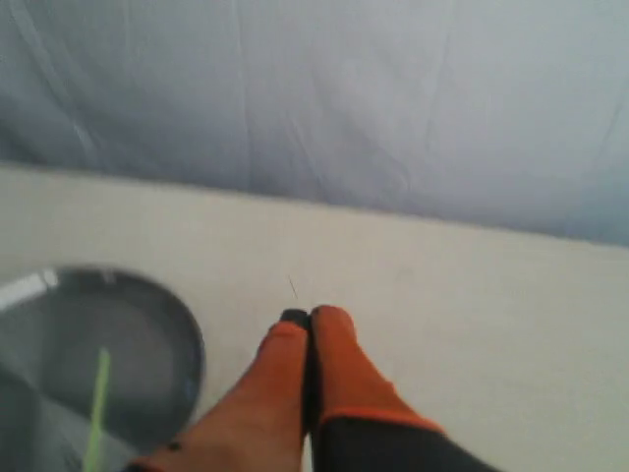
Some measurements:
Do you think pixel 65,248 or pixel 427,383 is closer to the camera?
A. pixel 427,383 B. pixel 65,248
A.
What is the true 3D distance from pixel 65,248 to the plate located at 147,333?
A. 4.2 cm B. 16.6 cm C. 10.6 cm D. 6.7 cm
B.
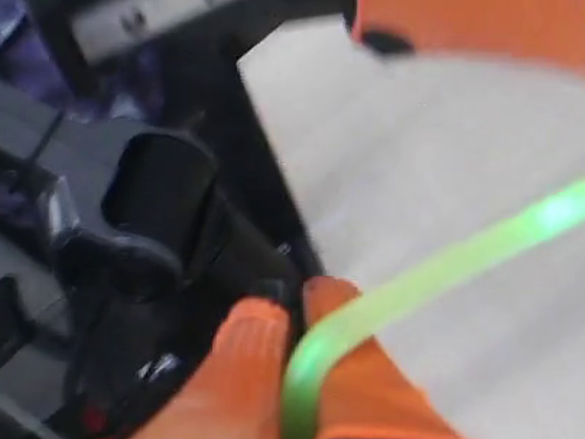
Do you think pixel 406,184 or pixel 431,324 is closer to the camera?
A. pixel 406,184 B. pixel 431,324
B.
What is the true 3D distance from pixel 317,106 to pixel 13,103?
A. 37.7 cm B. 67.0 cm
A.
